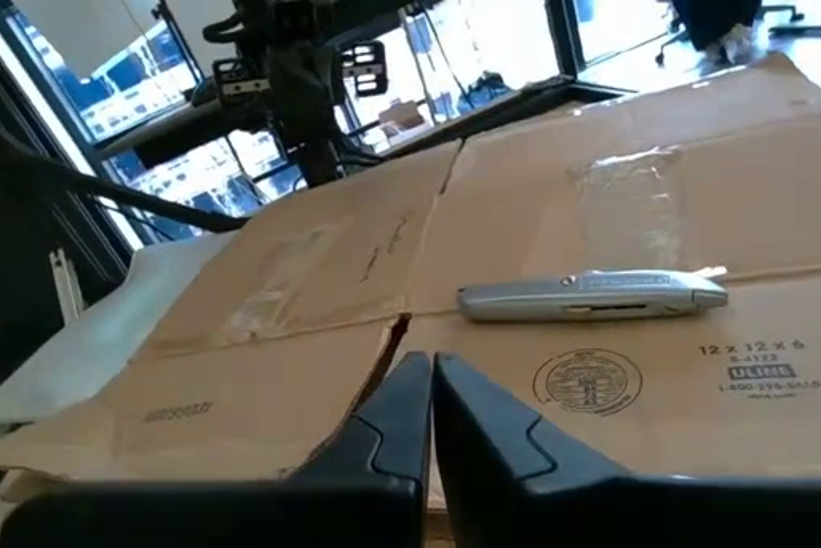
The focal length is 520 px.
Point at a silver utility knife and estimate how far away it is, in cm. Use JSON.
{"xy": [593, 296], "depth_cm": 28.2}
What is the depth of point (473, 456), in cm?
7.3
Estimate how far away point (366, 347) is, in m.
0.353
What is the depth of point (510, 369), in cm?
27.6
